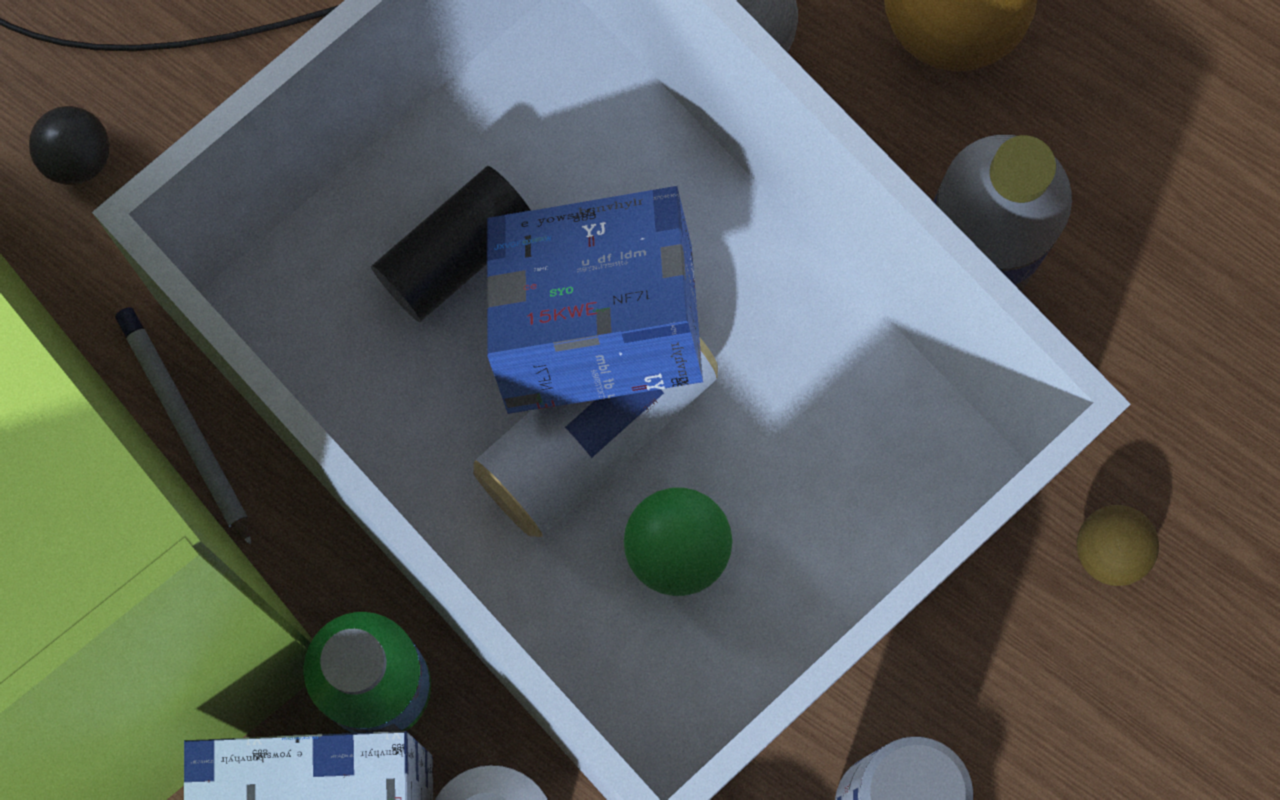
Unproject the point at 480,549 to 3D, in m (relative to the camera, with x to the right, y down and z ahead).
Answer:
(-0.085, 0.080, 1.268)

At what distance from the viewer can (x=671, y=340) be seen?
118.4 centimetres

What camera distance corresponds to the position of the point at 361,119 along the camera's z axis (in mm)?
1268

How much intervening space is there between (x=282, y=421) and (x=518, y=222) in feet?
0.65

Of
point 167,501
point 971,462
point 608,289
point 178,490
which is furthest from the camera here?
point 971,462

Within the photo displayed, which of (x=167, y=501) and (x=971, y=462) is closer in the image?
(x=167, y=501)

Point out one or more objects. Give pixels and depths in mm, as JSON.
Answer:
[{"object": "bottle", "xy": [1008, 201], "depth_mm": 1158}, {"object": "pen", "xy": [183, 421], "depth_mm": 1272}]

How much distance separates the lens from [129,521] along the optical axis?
0.86 m

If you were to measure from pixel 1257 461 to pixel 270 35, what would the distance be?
1.944 feet

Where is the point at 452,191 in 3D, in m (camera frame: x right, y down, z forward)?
(-0.103, -0.115, 1.309)

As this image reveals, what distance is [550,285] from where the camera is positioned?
1.21 m

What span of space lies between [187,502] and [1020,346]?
1.318ft

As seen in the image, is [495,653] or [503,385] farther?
[503,385]

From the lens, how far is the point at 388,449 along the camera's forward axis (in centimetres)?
127.8

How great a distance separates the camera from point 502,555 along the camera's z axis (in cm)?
126.7

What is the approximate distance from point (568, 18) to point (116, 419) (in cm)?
43.2

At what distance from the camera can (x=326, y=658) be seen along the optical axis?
1.12m

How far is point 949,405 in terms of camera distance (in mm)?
1288
